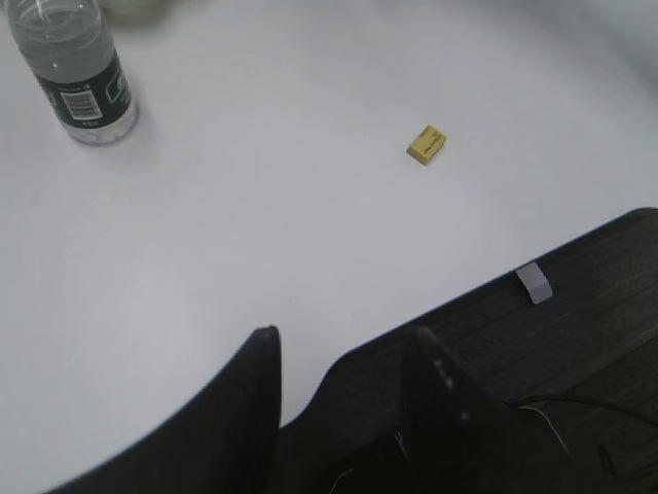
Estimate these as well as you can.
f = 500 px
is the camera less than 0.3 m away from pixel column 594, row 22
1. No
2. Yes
1. No
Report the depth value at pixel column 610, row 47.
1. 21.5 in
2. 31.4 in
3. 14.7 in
1. 21.5 in
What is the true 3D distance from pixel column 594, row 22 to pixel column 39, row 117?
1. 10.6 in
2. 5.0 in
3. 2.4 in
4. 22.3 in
4. 22.3 in
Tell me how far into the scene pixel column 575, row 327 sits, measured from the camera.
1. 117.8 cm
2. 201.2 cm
1. 117.8 cm
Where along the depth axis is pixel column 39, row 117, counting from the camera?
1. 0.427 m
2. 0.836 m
1. 0.427 m
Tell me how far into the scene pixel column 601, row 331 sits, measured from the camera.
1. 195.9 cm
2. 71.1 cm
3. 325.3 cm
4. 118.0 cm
4. 118.0 cm
